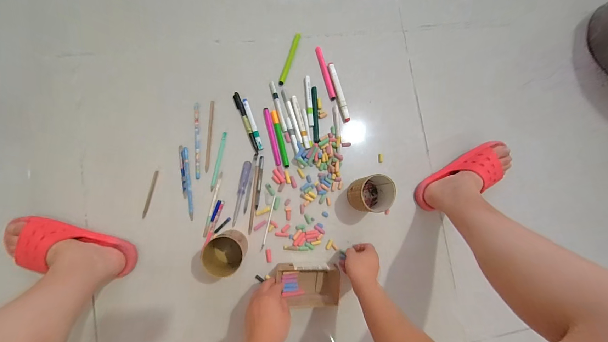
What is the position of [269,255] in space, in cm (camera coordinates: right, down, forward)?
(-7.8, 19.4, 61.8)

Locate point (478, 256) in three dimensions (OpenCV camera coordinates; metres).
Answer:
(0.300, 0.147, 0.463)

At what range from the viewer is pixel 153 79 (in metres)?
0.63

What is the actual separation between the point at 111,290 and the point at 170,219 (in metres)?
0.18

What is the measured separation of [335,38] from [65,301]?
0.76 m

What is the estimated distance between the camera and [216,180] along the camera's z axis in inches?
24.50

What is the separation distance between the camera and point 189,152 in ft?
2.03

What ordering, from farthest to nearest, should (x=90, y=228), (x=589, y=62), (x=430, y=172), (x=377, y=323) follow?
(x=589, y=62) > (x=430, y=172) > (x=90, y=228) > (x=377, y=323)

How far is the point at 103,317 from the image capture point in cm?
56.2

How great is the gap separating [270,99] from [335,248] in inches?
15.19

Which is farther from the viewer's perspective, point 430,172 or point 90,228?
point 430,172

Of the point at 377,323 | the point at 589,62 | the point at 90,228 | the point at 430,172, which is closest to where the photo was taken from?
the point at 377,323

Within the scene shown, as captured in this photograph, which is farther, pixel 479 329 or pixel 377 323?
pixel 479 329

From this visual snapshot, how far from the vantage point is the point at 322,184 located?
648 millimetres

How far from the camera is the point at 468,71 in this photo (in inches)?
30.72

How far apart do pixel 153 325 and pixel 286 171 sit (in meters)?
0.43

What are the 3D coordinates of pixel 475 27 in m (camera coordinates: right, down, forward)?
(0.500, -0.420, 0.788)

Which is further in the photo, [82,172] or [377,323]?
[82,172]

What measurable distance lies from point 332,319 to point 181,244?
14.93 inches

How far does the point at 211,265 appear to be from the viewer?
1.642 feet

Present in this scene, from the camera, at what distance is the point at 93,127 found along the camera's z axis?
2.018ft

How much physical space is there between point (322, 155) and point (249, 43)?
0.35 m

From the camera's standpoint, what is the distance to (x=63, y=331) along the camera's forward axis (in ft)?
1.19
